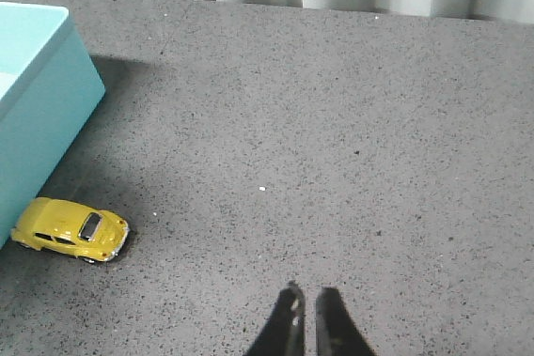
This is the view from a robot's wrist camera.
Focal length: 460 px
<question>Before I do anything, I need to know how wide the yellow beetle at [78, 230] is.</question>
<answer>Roughly 45 mm.</answer>
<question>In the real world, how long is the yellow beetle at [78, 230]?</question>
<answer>Roughly 95 mm.</answer>
